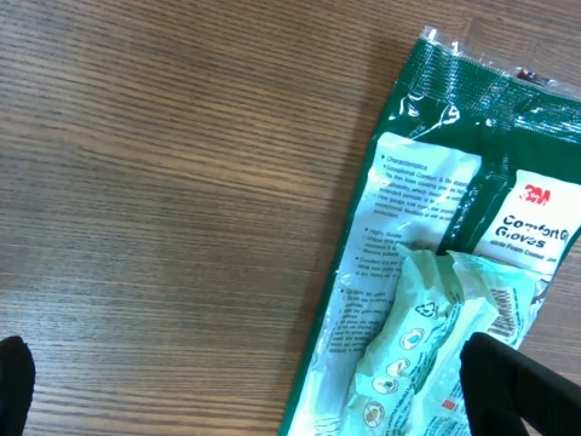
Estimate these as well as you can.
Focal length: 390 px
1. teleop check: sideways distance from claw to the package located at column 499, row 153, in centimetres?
11.5 cm right.
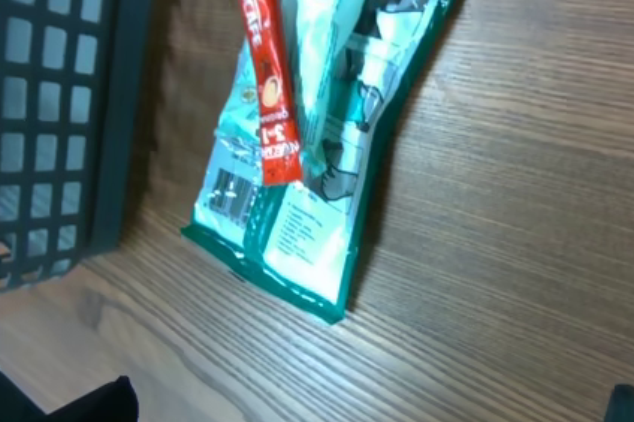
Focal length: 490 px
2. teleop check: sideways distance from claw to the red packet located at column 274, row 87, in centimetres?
5.3 cm left.
